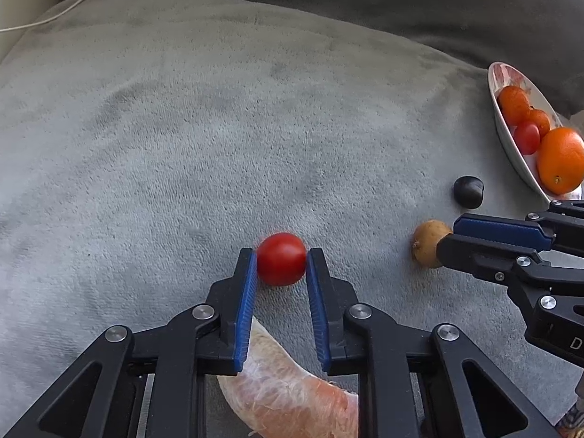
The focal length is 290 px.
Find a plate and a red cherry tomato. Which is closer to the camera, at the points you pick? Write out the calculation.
Plate: at (502, 74), depth: about 23.1 cm
Red cherry tomato: at (280, 255), depth: about 12.3 cm
Comparison: 12.3 < 23.1
Closer to the camera: red cherry tomato
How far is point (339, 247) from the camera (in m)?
0.147
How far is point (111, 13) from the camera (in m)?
0.183
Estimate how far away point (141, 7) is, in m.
0.190
